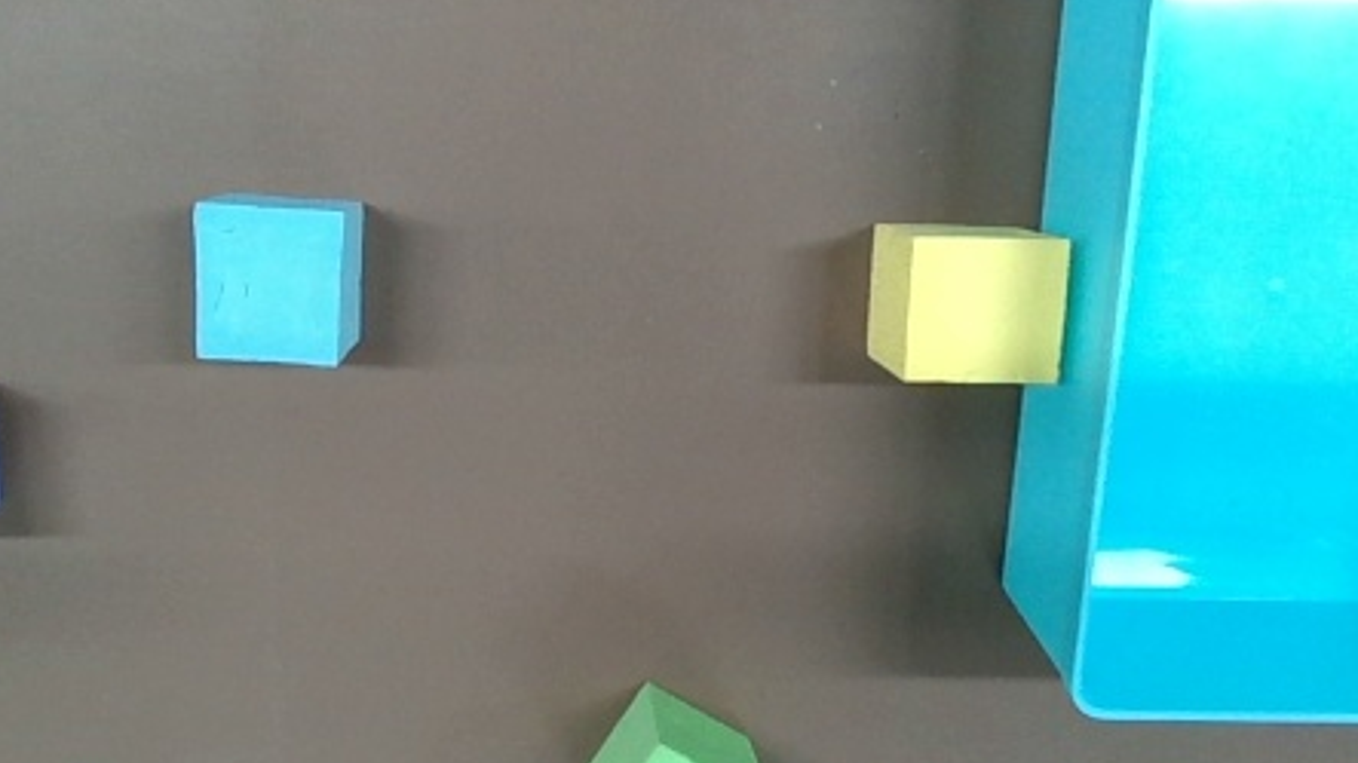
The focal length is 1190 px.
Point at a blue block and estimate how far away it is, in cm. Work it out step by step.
Pixel: (277, 255)
Opposite edges: (274, 361), (279, 196)
Size in the image = sqrt((279 - 274)^2 + (361 - 196)^2) = 165 px
Physical size: about 6.7 cm
Depth = focal length * physical size / size in the image = 1190 * 6.7 / 165 = 48.3 cm
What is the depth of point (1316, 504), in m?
0.56
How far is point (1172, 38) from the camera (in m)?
0.52
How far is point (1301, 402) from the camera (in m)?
0.55
